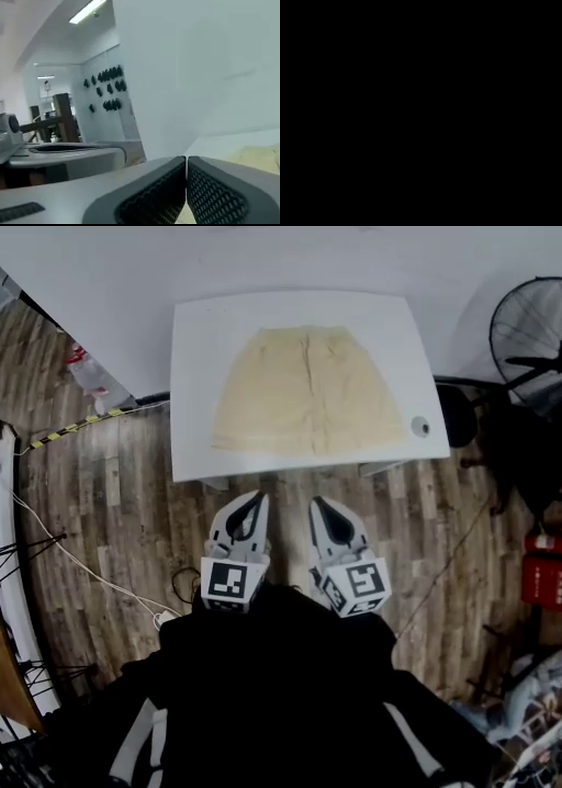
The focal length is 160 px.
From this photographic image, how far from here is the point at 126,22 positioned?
107.8 cm

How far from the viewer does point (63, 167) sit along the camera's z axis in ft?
0.466

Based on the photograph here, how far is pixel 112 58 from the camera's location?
3737mm

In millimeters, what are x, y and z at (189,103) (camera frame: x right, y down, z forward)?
(270, -43, 869)

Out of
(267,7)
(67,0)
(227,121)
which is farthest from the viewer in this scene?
(67,0)

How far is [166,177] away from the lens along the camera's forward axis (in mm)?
90

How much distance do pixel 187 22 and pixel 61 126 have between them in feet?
6.680

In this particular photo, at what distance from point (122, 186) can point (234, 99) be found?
77.2 cm

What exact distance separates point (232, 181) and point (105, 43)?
158.91 inches

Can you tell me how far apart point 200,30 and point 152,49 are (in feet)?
1.093

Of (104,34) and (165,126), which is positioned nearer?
(165,126)

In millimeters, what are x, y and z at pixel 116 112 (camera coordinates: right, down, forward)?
(-581, 4, 4166)

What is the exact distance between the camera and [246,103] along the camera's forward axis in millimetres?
655

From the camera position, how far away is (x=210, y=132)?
81.9 cm

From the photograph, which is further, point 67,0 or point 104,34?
point 104,34

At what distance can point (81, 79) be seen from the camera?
4.818m

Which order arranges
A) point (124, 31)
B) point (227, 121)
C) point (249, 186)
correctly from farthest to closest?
point (124, 31) → point (227, 121) → point (249, 186)

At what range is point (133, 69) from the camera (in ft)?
3.628

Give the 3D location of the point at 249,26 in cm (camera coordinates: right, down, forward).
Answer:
(49.0, -39.0, 55.3)

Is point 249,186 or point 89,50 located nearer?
point 249,186

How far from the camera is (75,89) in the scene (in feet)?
15.983

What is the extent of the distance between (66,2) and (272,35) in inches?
82.02

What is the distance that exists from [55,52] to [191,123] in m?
4.694
